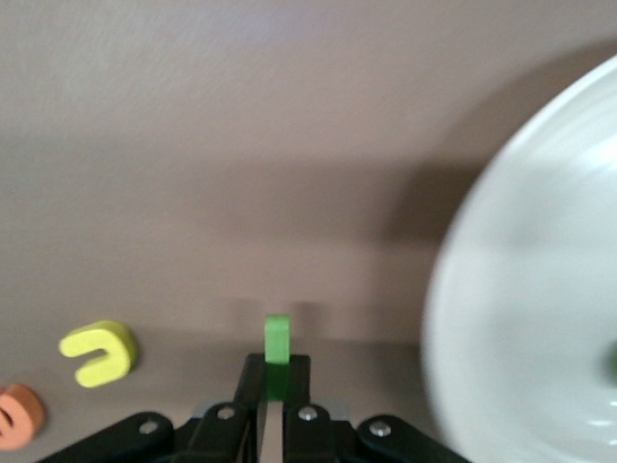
camera range to the spot at pixel (261, 151):
15.8 centimetres
camera range to the beige plate seen at (544, 288):
16.5 centimetres
camera range to the spot at pixel (105, 111):
15.5 centimetres
camera range to the spot at pixel (300, 183):
16.1 centimetres
camera range to the spot at pixel (468, 69):
15.0 centimetres
camera range to the spot at pixel (5, 393):
17.9 centimetres
